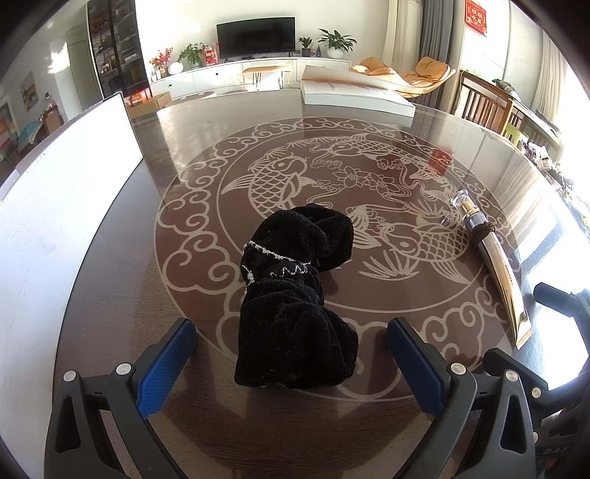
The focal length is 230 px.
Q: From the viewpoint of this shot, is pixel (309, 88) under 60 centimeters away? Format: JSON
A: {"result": true}
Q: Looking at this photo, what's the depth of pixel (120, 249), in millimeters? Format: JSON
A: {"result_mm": 147}
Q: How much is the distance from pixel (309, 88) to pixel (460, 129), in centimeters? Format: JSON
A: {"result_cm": 32.8}
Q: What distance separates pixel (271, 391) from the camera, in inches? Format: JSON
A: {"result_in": 3.8}
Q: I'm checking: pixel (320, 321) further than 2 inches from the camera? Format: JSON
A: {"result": true}
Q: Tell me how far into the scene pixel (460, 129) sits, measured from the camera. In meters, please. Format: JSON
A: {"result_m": 0.321}
